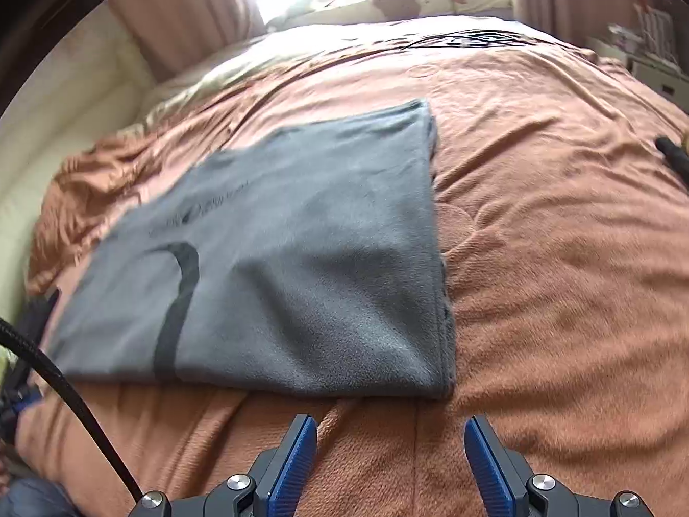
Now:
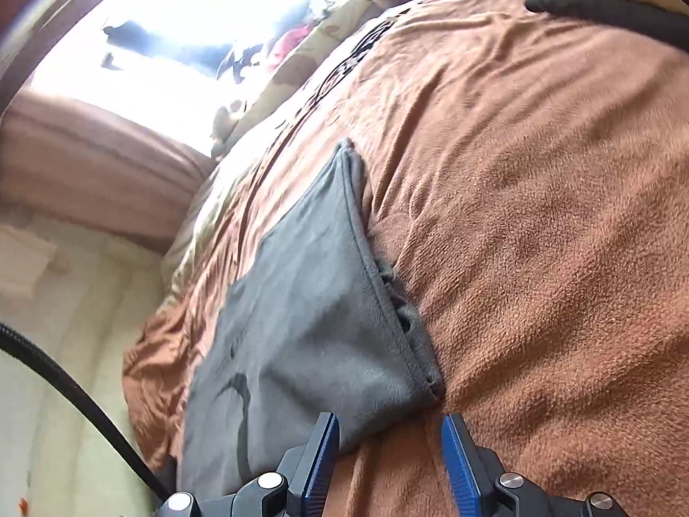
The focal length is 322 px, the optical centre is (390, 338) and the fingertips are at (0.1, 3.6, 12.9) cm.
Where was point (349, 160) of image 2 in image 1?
[429, 126]
